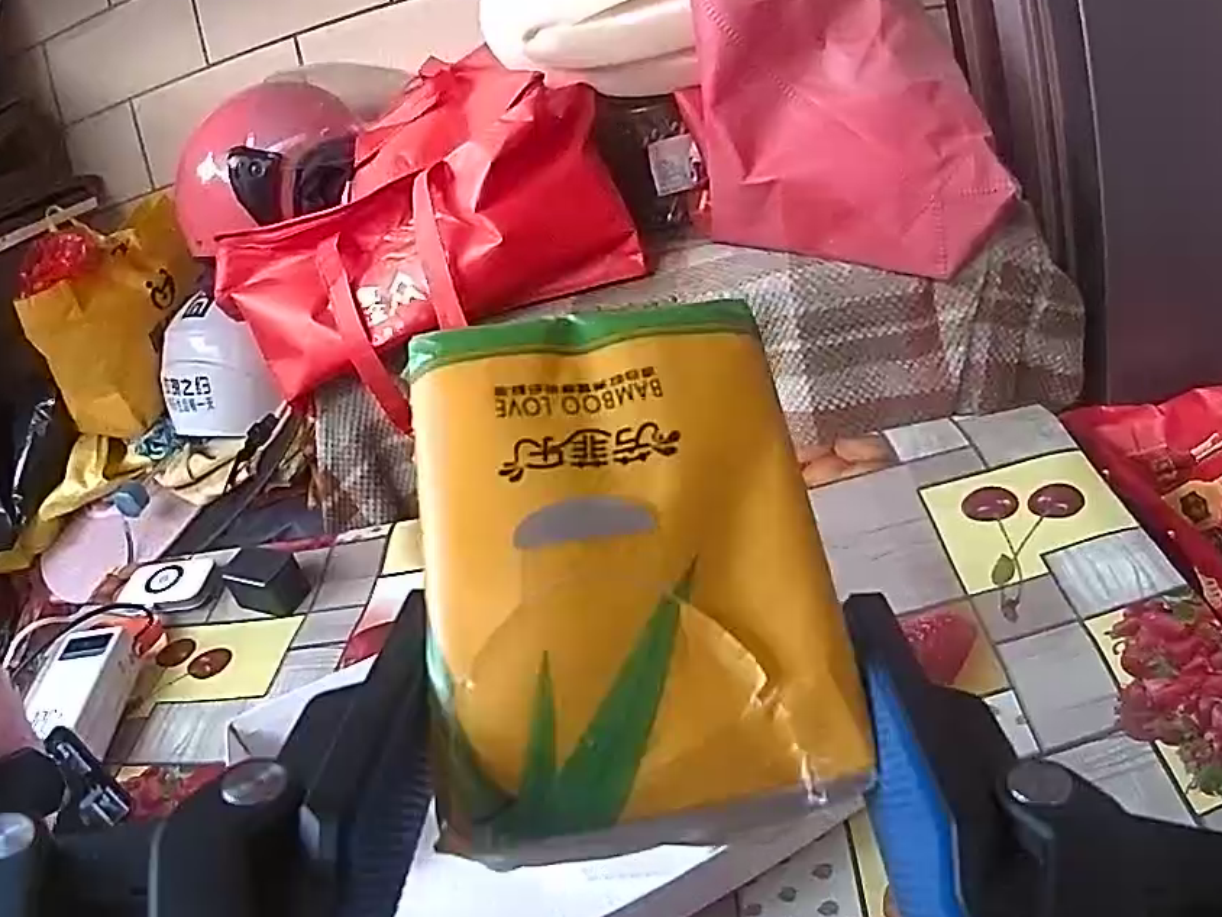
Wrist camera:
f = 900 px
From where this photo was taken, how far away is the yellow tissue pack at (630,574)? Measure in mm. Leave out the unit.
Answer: 101
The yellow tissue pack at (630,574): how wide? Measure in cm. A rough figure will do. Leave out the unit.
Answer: 5
